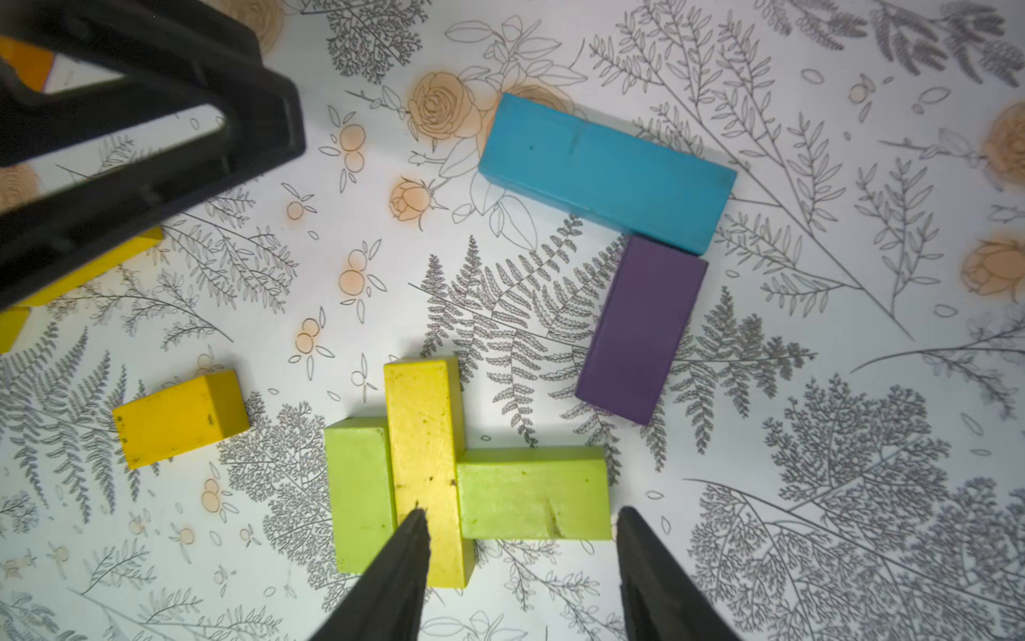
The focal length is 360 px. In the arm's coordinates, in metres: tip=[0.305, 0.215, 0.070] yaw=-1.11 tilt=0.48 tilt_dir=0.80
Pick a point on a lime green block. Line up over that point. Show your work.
Lime green block: at (531, 492)
Going straight down, the gripper lands at: (539, 460)
Offset right in the image ≈ -0.003 m
Offset up in the image ≈ -0.013 m
Image right, in the arm's axes = (cos(yaw), sin(yaw)) = (cos(-1.11), sin(-1.11)) = (0.445, -0.896)
Image up, in the arm's axes = (-sin(yaw), cos(yaw)) = (0.896, 0.445)
Move = offset right × image right + offset up × image up = -0.003 × (0.445, -0.896) + (-0.013) × (0.896, 0.445) = (-0.013, -0.003) m
New position = tip + move = (0.305, 0.215) + (-0.013, -0.003) = (0.292, 0.212) m
Length of the move = √((-0.013)² + (-0.003)²) = 0.013 m
Lined up before the move (within 0.02 m)? 0.013 < 0.02, so yes
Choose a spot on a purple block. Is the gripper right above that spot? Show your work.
Purple block: at (656, 283)
Going straight down, the gripper lands at: (539, 460)
Offset right in the image ≈ 0.042 m
Offset up in the image ≈ 0.063 m
Image right, in the arm's axes = (cos(yaw), sin(yaw)) = (cos(-1.11), sin(-1.11)) = (0.445, -0.896)
Image up, in the arm's axes = (-sin(yaw), cos(yaw)) = (0.896, 0.445)
Move = offset right × image right + offset up × image up = 0.042 × (0.445, -0.896) + 0.063 × (0.896, 0.445) = (0.075, -0.010) m
New position = tip + move = (0.305, 0.215) + (0.075, -0.010) = (0.380, 0.205) m
Length of the move = √(0.075² + (-0.010)²) = 0.076 m
Lined up (within 0.02 m)? 0.076 ≥ 0.02, so no
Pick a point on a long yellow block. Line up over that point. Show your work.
Long yellow block: at (422, 383)
Going straight down, the gripper lands at: (539, 460)
Offset right in the image ≈ -0.048 m
Offset up in the image ≈ 0.026 m
Image right, in the arm's axes = (cos(yaw), sin(yaw)) = (cos(-1.11), sin(-1.11)) = (0.445, -0.896)
Image up, in the arm's axes = (-sin(yaw), cos(yaw)) = (0.896, 0.445)
Move = offset right × image right + offset up × image up = -0.048 × (0.445, -0.896) + 0.026 × (0.896, 0.445) = (0.002, 0.055) m
New position = tip + move = (0.305, 0.215) + (0.002, 0.055) = (0.307, 0.270) m
Length of the move = √(0.002² + 0.055²) = 0.055 m
Lined up before the move (within 0.02 m)? 0.055 ≥ 0.02, so no
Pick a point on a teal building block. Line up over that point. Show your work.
Teal building block: at (649, 190)
Going straight down, the gripper lands at: (539, 460)
Offset right in the image ≈ 0.039 m
Offset up in the image ≈ 0.094 m
Image right, in the arm's axes = (cos(yaw), sin(yaw)) = (cos(-1.11), sin(-1.11)) = (0.445, -0.896)
Image up, in the arm's axes = (-sin(yaw), cos(yaw)) = (0.896, 0.445)
Move = offset right × image right + offset up × image up = 0.039 × (0.445, -0.896) + 0.094 × (0.896, 0.445) = (0.102, 0.007) m
New position = tip + move = (0.305, 0.215) + (0.102, 0.007) = (0.407, 0.222) m
Length of the move = √(0.102² + 0.007²) = 0.102 m
Lined up before the move (within 0.02 m)? 0.102 ≥ 0.02, so no
